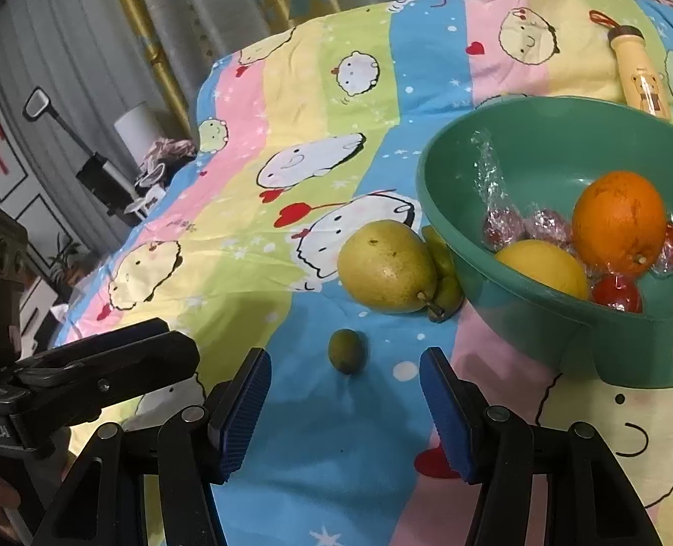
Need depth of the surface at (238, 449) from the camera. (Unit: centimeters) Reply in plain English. Maybe 7.5 cm.
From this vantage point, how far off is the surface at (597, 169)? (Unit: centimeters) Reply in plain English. Estimated at 17.1 cm.
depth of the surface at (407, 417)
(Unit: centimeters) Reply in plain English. 14.0 cm, roughly.
